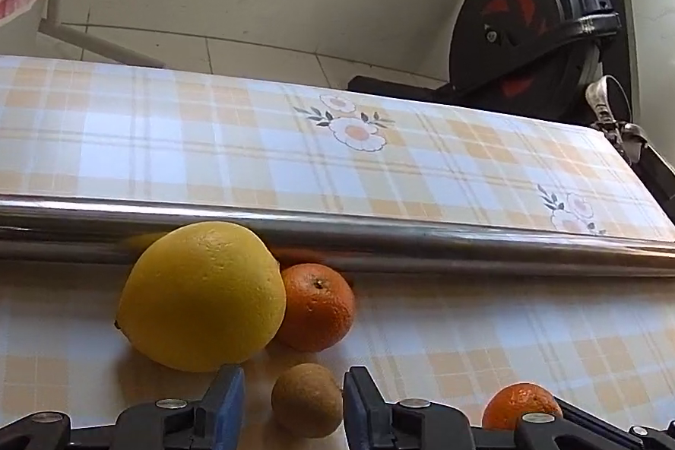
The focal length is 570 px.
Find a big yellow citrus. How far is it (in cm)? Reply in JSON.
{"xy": [203, 295], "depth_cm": 19.3}
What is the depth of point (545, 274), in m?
0.323
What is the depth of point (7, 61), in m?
0.326
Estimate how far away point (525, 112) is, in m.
1.108
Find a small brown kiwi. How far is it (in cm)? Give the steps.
Pixel: (307, 401)
Endpoints: (306, 363), (306, 438)
Span in the image = 438 − 363 = 75 px
Real span ≈ 2.9 cm
Depth = focal length × real span ÷ span in the image = 570 × 2.9 ÷ 75 = 22.0 cm
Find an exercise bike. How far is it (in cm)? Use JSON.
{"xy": [552, 27], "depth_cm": 99.2}
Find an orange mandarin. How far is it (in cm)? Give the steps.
Pixel: (318, 306)
Endpoints: (313, 351), (320, 265)
Span in the image = √((320 − 313)² + (351 − 265)²) = 86 px
Real span ≈ 3.6 cm
Depth = focal length × real span ÷ span in the image = 570 × 3.6 ÷ 86 = 23.9 cm
